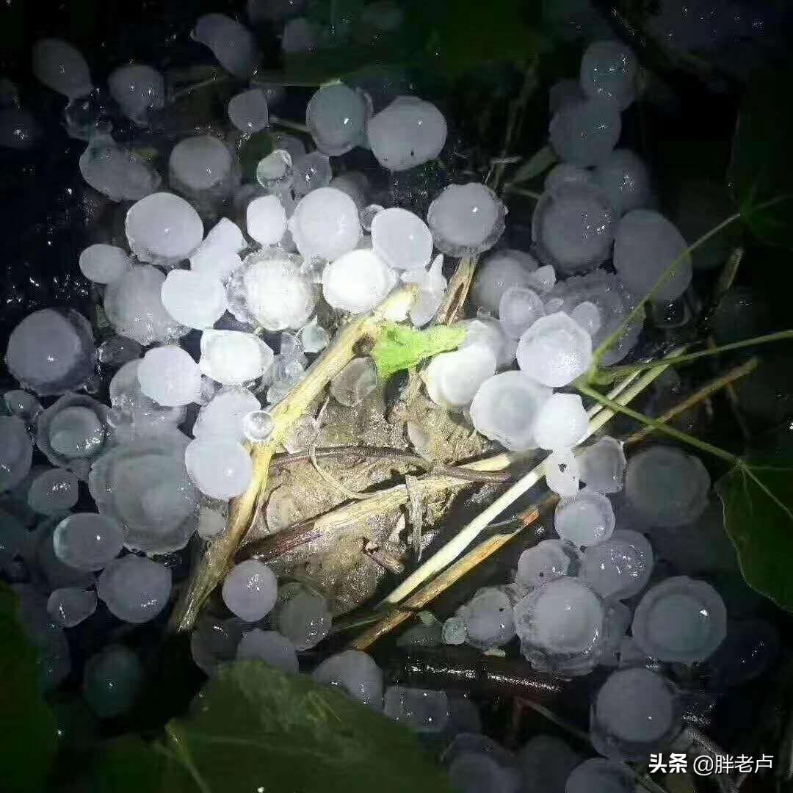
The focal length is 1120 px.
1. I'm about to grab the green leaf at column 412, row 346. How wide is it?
0.012 m
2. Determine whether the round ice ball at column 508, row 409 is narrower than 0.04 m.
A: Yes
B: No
A
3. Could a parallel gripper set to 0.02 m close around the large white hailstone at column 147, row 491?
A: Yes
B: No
B
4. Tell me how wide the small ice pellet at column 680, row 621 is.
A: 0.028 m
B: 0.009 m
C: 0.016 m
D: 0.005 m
A
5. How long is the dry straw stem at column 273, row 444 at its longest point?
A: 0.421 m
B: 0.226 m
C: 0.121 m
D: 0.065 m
C
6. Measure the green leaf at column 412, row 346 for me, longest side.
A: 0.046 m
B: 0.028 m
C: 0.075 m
B
